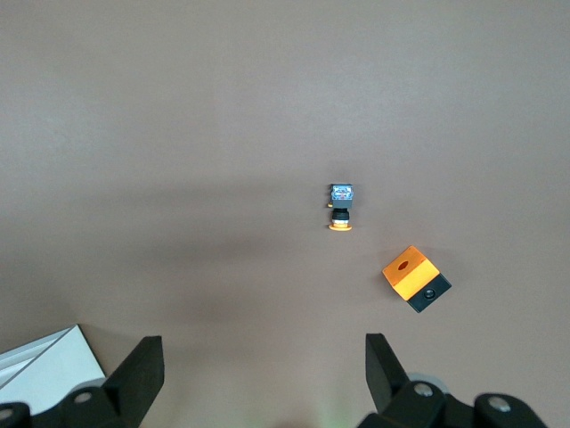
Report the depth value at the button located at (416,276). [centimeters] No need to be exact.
about 55 centimeters
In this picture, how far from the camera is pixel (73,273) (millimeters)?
about 639 millimeters
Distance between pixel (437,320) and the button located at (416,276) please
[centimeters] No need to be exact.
about 16 centimeters
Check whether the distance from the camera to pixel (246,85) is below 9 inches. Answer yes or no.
no
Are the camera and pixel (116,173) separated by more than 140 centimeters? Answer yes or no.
no
